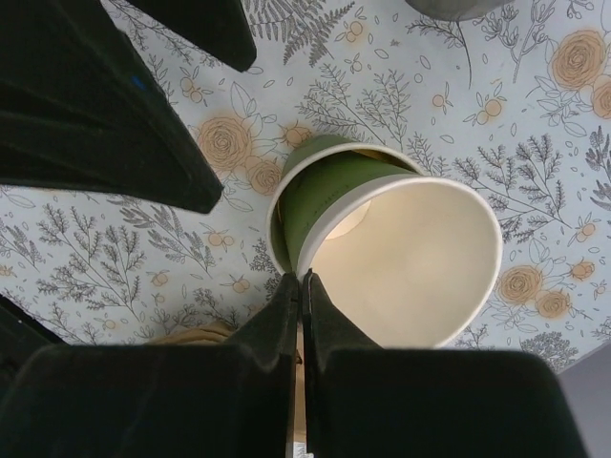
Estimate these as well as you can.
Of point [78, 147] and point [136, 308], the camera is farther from point [136, 308].
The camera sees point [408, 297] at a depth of 18.4 centimeters.
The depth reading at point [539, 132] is 28.4 centimeters.
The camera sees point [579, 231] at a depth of 31.4 centimeters.
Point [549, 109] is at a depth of 27.9 centimeters.
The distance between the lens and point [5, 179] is 9.6 centimeters.
